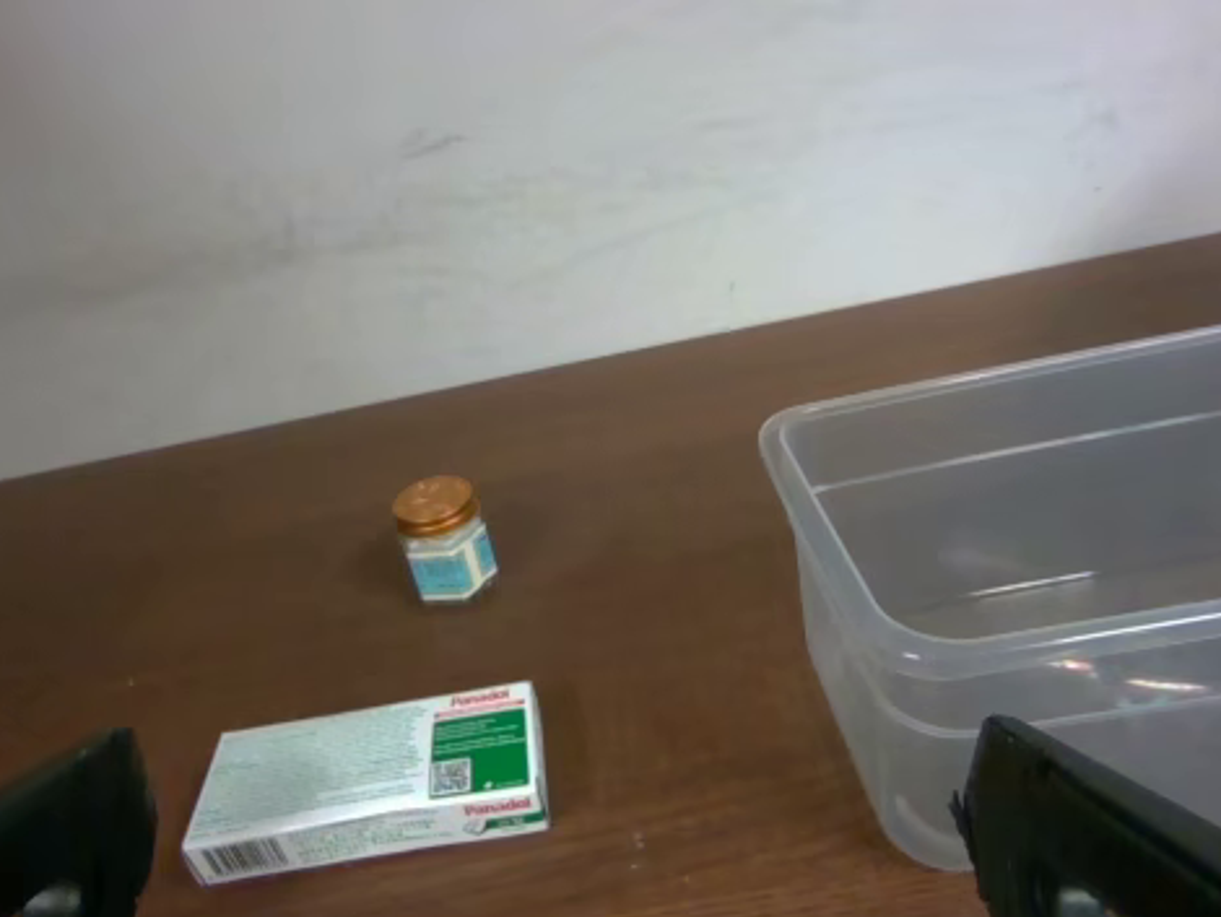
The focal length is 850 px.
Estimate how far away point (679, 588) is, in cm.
38.8
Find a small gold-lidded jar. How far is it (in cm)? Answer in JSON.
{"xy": [440, 510], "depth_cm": 39.0}
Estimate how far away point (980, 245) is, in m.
0.609
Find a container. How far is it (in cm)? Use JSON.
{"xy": [1092, 520], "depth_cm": 32.4}
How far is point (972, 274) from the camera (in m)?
0.619
